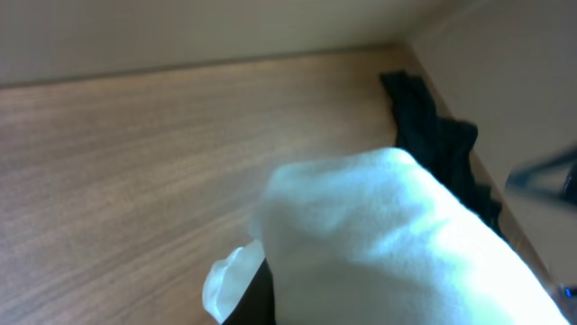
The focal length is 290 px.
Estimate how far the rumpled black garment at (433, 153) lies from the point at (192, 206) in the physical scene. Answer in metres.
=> around 0.555 metres
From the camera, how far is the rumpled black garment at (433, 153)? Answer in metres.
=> around 0.678 metres
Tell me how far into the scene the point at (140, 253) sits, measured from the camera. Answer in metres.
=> around 0.330 metres
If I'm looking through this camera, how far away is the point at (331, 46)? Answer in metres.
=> around 0.637 metres
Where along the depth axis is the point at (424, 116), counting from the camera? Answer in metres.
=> around 0.698 metres
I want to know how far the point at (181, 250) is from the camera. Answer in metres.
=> around 0.353 metres
